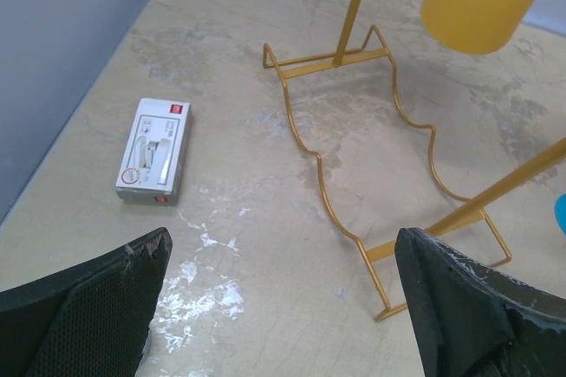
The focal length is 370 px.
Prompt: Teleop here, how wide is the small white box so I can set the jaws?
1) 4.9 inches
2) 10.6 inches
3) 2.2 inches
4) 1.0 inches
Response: 3) 2.2 inches

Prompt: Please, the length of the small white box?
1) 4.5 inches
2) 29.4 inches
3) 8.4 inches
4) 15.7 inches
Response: 1) 4.5 inches

